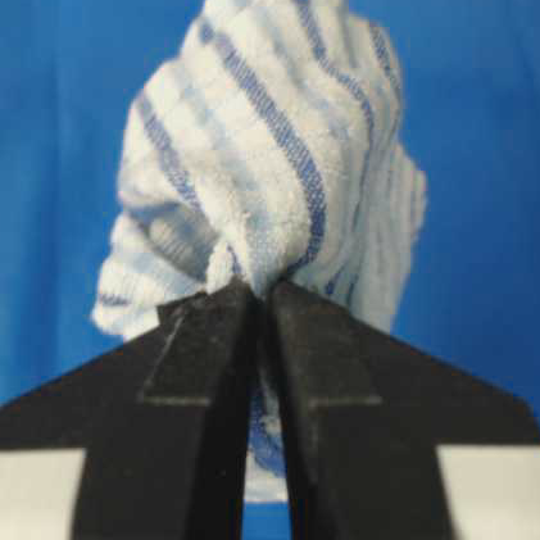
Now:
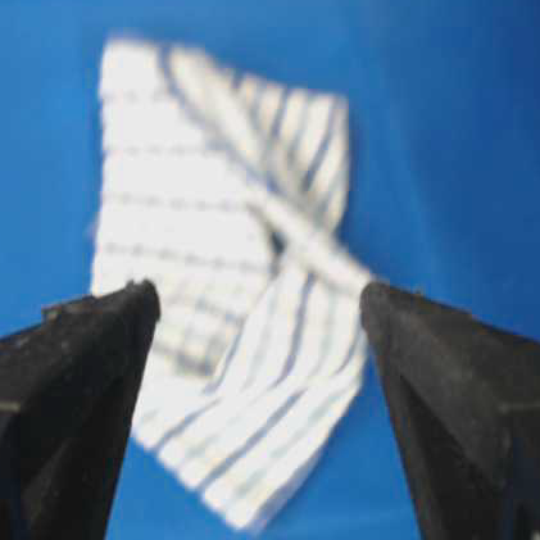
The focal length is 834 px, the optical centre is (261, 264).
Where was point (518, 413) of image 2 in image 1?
on the gripper
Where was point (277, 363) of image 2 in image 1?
hidden
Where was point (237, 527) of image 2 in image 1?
hidden
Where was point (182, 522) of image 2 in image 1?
hidden
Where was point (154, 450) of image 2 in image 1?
hidden
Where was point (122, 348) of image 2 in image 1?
on the gripper
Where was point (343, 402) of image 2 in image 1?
hidden
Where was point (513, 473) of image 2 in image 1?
on the gripper
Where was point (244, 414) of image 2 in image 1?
hidden
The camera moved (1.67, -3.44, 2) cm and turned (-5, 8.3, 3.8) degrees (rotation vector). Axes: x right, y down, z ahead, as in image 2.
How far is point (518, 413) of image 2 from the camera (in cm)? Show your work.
Match in image 1: it moves with the camera, so can't triangulate
Depth by eye ≈ 8.6 cm
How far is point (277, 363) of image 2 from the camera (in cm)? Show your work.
Match in image 1: hidden, so can't triangulate
Depth by eye ≈ 39.2 cm
